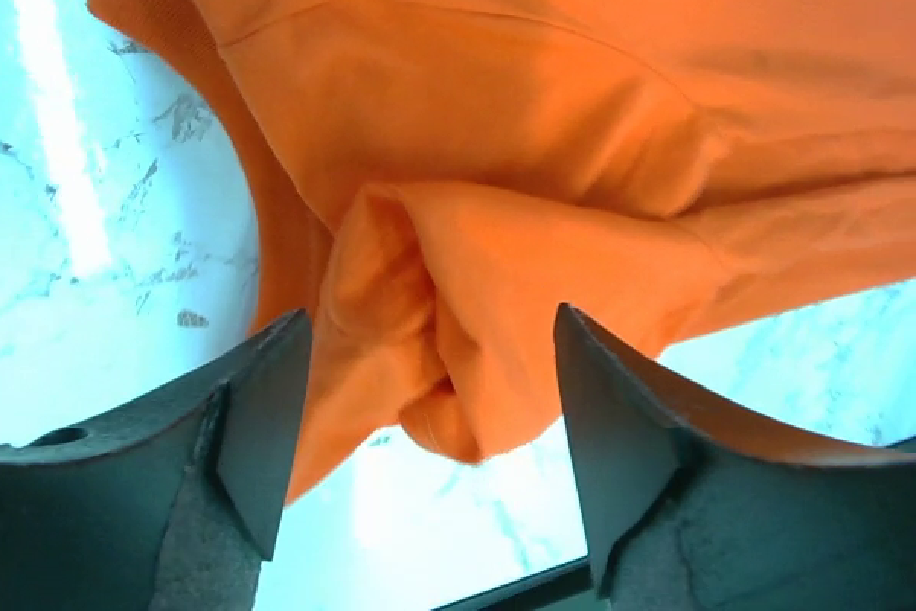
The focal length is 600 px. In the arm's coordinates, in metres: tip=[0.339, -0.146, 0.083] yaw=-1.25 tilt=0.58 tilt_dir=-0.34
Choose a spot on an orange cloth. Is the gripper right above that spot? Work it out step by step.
Orange cloth: at (505, 99)
Spot straight below the gripper: (386, 262)
Gap right in the image ~ 0.050 m
Gap up in the image ~ 0.040 m
Image right, in the arm's axes = (cos(yaw), sin(yaw)) = (cos(-1.25), sin(-1.25)) = (0.315, -0.949)
Image up, in the arm's axes = (-sin(yaw), cos(yaw)) = (0.949, 0.315)
Move = gap right * image right + gap up * image up = 0.050 * (0.315, -0.949) + 0.040 * (0.949, 0.315) = (0.054, -0.035) m
Goal = tip + move = (0.339, -0.146) + (0.054, -0.035) = (0.393, -0.181) m
Length of the move = sqrt(0.054**2 + (-0.035)**2) = 0.064 m
Lined up (within 0.02 m)? 0.064 >= 0.02, so no
